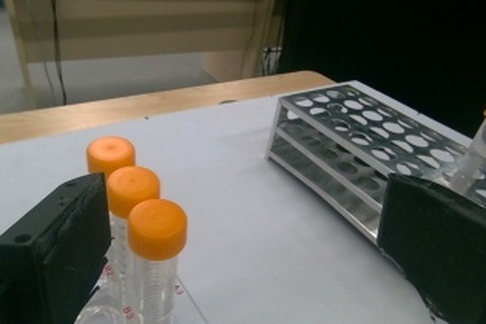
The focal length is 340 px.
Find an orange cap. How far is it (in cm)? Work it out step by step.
Location: (156, 218)
Endpoints: (157, 199), (157, 259)
Size in pixels = 259 - 199 = 60 px
Physical size ~ 2.1 cm
Depth = focal length * physical size / size in pixels = 340 * 2.1 / 60 = 11.9 cm
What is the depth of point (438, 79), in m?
0.955
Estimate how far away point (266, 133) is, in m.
0.412
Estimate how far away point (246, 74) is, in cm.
178.5
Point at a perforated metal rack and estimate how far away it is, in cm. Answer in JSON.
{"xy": [349, 136], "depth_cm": 28.1}
